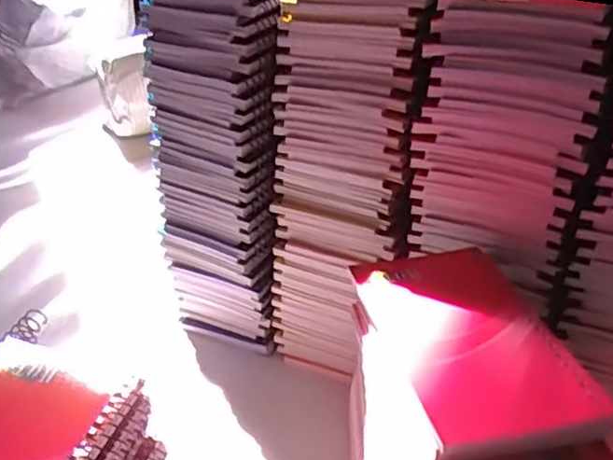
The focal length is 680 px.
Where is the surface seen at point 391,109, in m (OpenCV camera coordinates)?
(0.049, -0.070, 0.397)

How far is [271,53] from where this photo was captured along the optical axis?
432mm

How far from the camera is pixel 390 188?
0.421 m

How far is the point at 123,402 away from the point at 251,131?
0.668 feet

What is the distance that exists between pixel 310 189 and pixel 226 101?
81 millimetres

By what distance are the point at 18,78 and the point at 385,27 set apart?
2.352ft

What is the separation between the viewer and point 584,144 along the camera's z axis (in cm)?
34.9

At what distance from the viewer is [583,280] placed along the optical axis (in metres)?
0.396

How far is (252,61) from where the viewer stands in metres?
0.425

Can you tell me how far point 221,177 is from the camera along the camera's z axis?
0.474 metres

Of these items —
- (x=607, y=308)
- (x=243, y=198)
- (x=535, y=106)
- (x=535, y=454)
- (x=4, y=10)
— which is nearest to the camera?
(x=535, y=454)

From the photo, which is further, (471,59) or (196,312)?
(196,312)

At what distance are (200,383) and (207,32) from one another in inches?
10.03

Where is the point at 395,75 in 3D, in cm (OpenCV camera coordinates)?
(5.1, -9.0, 39.6)

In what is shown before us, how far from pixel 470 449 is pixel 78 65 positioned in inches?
34.14

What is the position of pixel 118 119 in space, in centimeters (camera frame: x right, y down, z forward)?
(-22.9, -13.4, 81.7)

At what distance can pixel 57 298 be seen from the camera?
595 millimetres

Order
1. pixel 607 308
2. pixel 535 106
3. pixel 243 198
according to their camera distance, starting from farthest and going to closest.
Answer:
pixel 243 198 → pixel 607 308 → pixel 535 106

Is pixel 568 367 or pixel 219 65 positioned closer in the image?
pixel 568 367

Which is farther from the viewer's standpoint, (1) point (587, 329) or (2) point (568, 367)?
(1) point (587, 329)

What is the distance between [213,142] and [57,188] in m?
0.403

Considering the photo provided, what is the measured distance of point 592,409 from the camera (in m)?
0.306

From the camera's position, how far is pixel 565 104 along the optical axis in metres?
0.344
